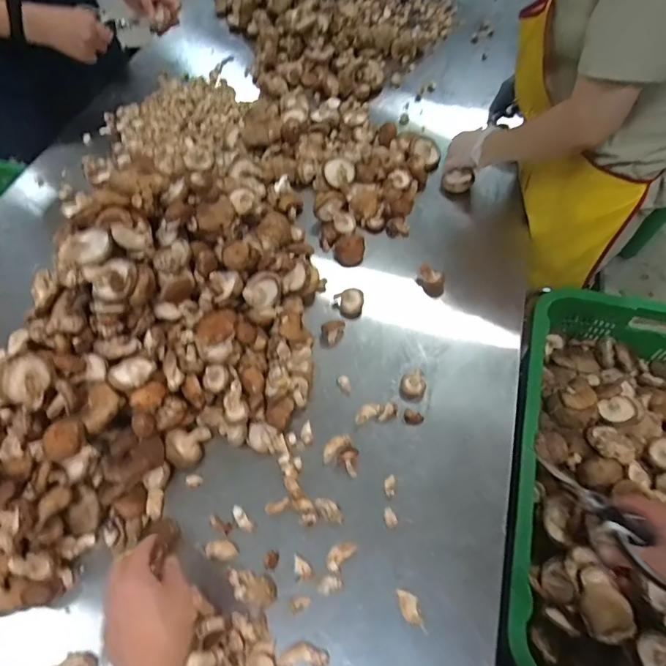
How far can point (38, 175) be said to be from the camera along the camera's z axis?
103.6 centimetres

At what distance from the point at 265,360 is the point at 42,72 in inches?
41.70

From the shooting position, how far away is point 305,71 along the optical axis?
44.69 inches

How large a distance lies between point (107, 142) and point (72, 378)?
2.398 ft

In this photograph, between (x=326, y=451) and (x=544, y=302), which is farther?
(x=544, y=302)

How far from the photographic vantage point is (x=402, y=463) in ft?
2.10

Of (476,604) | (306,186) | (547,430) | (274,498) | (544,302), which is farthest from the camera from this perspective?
(306,186)

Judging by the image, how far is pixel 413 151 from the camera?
3.029 feet

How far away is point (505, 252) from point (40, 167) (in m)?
1.06

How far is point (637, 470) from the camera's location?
72.1cm

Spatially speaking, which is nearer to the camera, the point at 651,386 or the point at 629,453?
the point at 629,453

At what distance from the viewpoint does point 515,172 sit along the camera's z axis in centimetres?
86.0

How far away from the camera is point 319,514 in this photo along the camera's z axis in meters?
0.60

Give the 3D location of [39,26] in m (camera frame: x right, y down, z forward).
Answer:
(-0.632, -0.661, 0.964)

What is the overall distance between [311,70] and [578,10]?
694 mm

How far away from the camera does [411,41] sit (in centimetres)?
112.6

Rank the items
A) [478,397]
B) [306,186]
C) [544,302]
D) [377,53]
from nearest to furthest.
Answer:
[478,397] < [544,302] < [306,186] < [377,53]

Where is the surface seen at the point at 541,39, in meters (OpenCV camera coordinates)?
(0.322, -0.453, 0.691)

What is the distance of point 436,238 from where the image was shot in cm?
88.9

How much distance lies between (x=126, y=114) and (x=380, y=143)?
25.76 inches

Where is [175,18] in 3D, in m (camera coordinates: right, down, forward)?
(-0.391, -0.779, 1.108)

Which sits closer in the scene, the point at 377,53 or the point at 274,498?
the point at 274,498

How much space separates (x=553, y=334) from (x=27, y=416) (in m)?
0.93
